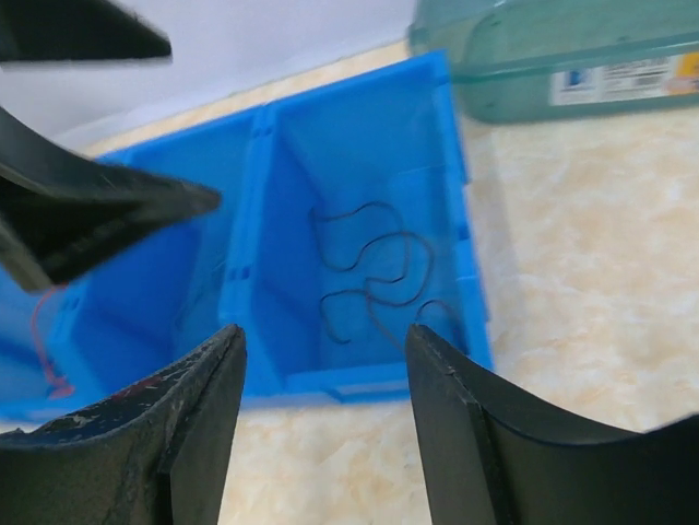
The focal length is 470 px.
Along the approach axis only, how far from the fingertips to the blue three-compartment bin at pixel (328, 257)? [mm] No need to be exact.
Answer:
about 205 mm
